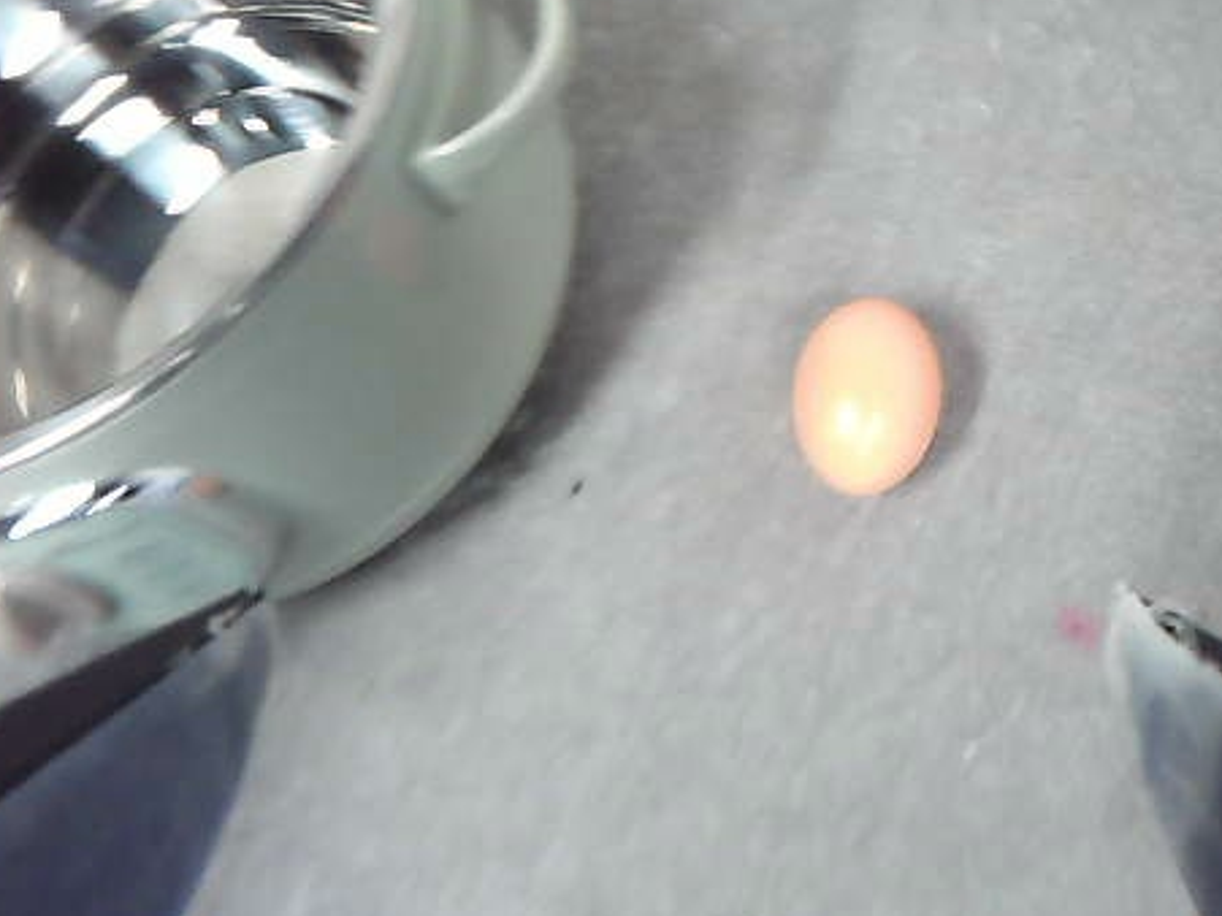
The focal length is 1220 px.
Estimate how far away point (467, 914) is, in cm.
34.5
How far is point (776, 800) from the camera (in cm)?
33.7
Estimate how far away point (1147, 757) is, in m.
0.13
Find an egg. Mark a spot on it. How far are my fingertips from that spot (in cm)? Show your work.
Where the fingertips would meet: at (719, 621), depth ≈ 13.4 cm
Egg: at (868, 394), depth ≈ 33.9 cm
Ahead = object depth - fingertip depth = 33.9 - 13.4 = 20.5 cm
Right of the fingertips ≈ 4.1 cm
Down from the fingertips ≈ -2.4 cm
Distance = sqrt(ahead^2 + right^2 + down^2) = sqrt(20.5^2 + 4.1^2 + (-2.4)^2) = 21.0 cm
